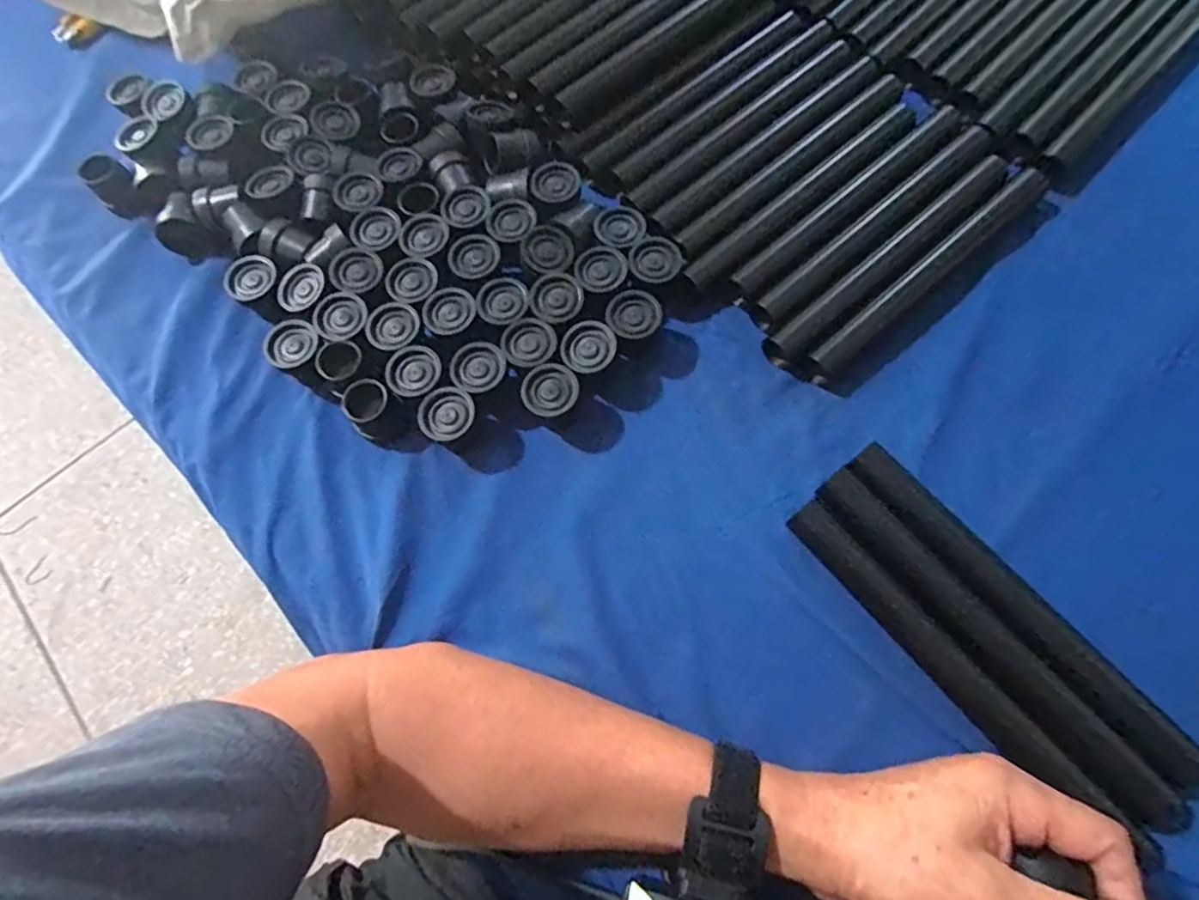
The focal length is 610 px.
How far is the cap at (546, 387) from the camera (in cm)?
39.8
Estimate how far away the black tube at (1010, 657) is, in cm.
32.9
